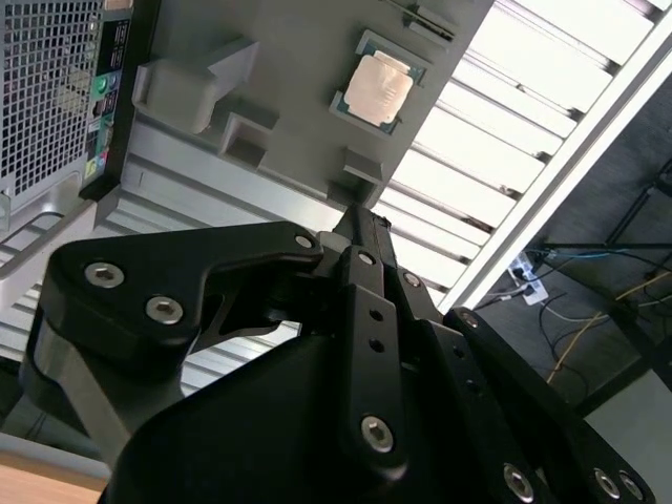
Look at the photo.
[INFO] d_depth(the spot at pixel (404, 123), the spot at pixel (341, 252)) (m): 0.209
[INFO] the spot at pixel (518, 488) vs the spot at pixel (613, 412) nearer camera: spot at pixel (518, 488)
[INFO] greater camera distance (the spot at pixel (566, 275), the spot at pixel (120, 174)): spot at pixel (566, 275)
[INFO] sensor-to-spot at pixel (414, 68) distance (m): 0.306
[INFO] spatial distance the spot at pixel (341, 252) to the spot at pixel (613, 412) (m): 1.976
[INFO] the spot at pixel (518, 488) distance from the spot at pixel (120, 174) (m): 0.381
